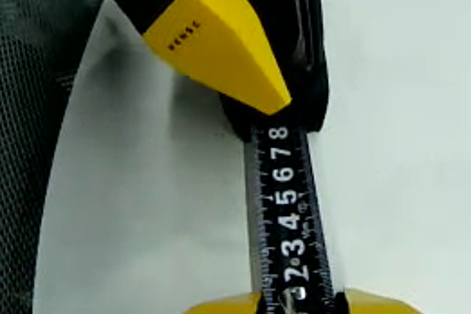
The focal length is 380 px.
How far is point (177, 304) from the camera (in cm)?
12.5
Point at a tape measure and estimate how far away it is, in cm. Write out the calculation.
Location: (289, 258)
Opposite edges: (251, 237), (322, 225)
Apparent size = sqrt((322 - 251)^2 + (237 - 225)^2) = 72 px
Physical size: about 2.5 cm
Depth = focal length * physical size / apparent size = 380 * 2.5 / 72 = 13.2 cm
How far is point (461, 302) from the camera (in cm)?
11.9
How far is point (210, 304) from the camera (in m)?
0.093
